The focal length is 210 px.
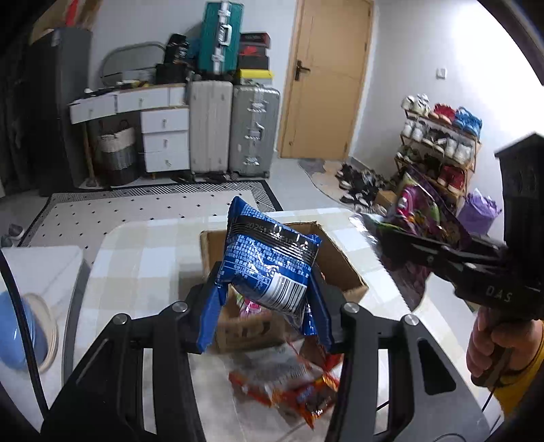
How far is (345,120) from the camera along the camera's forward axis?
272.3 centimetres

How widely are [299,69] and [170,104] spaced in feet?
5.349

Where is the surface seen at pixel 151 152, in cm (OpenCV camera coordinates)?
(-109.5, -58.1, 167.1)

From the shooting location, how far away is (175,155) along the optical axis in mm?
1763

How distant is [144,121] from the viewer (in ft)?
4.856

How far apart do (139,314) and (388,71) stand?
3465 millimetres

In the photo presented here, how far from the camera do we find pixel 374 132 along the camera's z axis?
8.705ft

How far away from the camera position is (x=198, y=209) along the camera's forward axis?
1.657m

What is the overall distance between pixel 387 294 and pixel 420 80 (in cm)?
272.8

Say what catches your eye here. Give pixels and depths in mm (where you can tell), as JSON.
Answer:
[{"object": "checked tablecloth", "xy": [142, 258], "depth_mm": 428}, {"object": "open cardboard box", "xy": [343, 269], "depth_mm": 348}, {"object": "blue snack bag", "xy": [268, 262], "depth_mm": 106}, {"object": "shoe rack", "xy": [438, 146]}, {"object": "plate", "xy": [20, 333]}]

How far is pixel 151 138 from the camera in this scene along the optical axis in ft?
5.237

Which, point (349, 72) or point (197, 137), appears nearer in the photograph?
point (197, 137)

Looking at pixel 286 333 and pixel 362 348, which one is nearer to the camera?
pixel 362 348

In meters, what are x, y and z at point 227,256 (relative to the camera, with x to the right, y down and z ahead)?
(-0.021, 0.022, 0.105)

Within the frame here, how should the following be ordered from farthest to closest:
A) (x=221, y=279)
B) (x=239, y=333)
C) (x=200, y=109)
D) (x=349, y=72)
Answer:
(x=349, y=72)
(x=200, y=109)
(x=239, y=333)
(x=221, y=279)

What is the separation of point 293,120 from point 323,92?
57.9 centimetres

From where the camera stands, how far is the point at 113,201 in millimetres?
1571

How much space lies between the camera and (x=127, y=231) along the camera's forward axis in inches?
19.29
